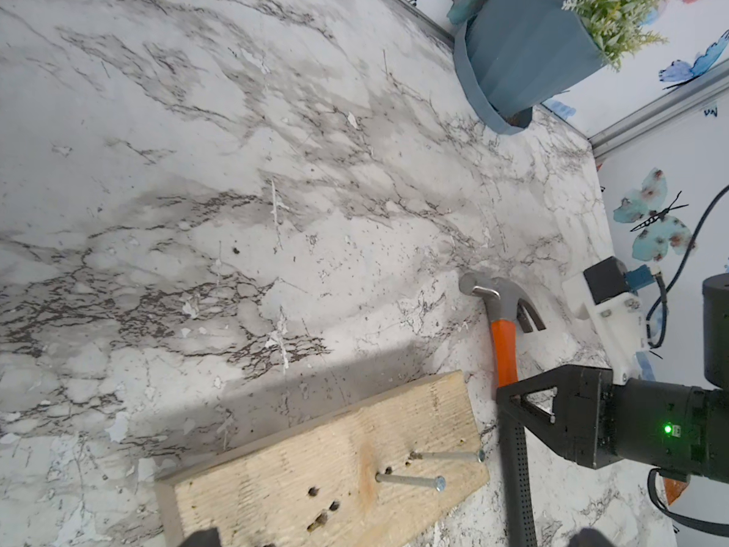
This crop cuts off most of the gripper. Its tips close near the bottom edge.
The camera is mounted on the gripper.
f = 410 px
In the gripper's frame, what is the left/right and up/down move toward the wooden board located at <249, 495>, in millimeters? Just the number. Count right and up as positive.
[-66, -73]
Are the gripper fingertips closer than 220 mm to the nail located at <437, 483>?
yes
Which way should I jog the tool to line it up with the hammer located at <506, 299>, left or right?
right
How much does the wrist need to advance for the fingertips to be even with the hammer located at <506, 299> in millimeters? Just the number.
307
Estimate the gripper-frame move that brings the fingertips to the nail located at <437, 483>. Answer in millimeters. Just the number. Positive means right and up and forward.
[25, -75, 84]
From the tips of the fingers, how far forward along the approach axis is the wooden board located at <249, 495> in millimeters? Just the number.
76
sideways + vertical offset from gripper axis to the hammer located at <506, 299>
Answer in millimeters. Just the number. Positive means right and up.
[117, -85]
